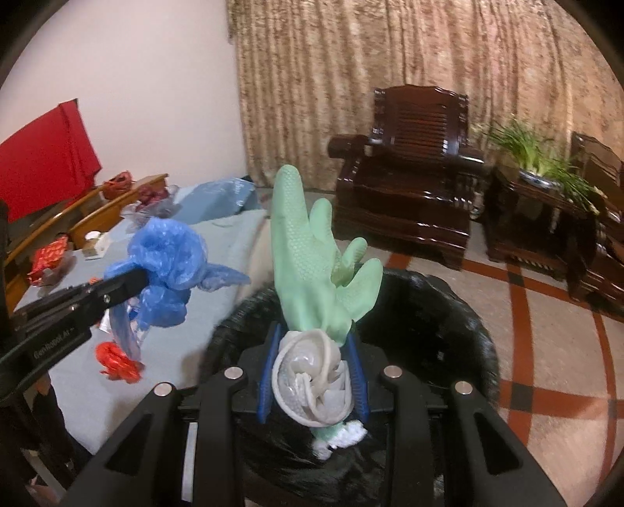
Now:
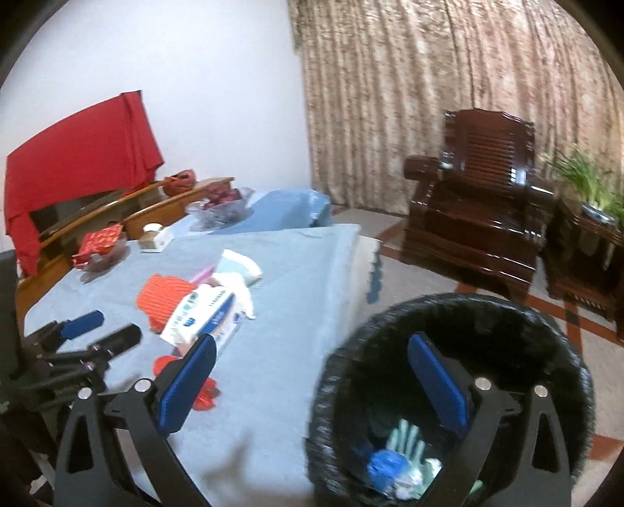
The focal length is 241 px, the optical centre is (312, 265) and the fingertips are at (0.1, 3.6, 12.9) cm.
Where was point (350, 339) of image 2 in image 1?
[234, 312]
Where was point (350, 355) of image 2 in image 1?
[232, 325]
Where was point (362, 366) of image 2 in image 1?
[243, 335]
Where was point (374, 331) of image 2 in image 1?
[253, 304]
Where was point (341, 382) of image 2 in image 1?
[223, 347]
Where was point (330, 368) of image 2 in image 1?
[215, 336]
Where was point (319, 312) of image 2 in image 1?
[217, 293]
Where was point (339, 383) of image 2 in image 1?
[221, 348]
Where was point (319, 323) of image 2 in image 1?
[215, 303]
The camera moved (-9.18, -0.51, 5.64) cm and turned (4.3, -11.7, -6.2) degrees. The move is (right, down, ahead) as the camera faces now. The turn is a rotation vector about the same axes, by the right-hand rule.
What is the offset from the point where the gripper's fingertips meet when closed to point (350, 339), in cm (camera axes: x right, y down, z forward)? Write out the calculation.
Match in image 1: (234, 312)
Lens distortion: too large to triangulate
Depth by eye ~ 26.3 cm
Right of the camera ~ 4.4 cm
Down from the camera ~ 8.4 cm
From the fingertips = (right, down, depth) - fingertips = (4.4, 8.4, 26.3) - (0.1, 3.6, 12.9) = (4.3, 4.8, 13.4) cm
Is that point where the fingertips would close? no
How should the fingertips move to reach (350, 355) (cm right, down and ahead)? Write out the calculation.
Match in image 1: (232, 325)
Lens distortion: too large to triangulate
Depth by eye ~ 24.1 cm
Right of the camera ~ 4.1 cm
Down from the camera ~ 9.6 cm
From the fingertips = (right, down, depth) - fingertips = (4.1, 9.6, 24.1) - (0.1, 3.6, 12.9) = (4.0, 6.0, 11.2) cm
Is that point where the fingertips would close? no
